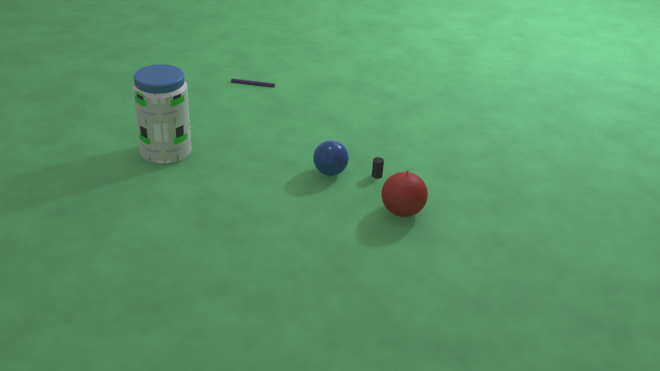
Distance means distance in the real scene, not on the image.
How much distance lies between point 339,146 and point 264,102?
27.1 centimetres

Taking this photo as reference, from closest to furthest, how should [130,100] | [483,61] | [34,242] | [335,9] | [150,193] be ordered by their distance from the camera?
[34,242] < [150,193] < [130,100] < [483,61] < [335,9]

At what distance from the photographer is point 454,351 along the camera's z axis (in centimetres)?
84.3

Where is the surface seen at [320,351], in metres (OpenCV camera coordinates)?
(-0.011, 0.190, 0.833)

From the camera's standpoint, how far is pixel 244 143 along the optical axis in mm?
1209

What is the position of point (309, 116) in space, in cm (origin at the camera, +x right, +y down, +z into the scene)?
(-3.6, -12.3, 129.5)

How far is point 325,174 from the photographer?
1141mm

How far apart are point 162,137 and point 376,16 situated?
78.1 centimetres

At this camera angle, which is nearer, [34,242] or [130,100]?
[34,242]

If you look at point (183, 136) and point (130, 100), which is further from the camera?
point (130, 100)

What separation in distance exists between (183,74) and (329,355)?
1.644 ft

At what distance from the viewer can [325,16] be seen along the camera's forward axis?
5.585 ft

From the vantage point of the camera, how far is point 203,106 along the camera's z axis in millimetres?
1308

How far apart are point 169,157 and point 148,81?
0.411 ft

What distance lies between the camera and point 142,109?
3.569ft

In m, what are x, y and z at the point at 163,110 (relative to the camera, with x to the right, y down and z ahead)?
(-0.247, -0.112, 1.083)

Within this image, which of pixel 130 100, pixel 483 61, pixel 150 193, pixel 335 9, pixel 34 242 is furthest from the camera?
pixel 335 9

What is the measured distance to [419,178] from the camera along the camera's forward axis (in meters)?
1.041

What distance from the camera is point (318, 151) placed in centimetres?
111.3

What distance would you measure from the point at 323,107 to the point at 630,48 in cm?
76.7

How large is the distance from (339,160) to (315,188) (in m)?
0.055

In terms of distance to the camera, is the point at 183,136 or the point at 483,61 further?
the point at 483,61

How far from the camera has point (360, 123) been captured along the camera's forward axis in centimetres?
128.4
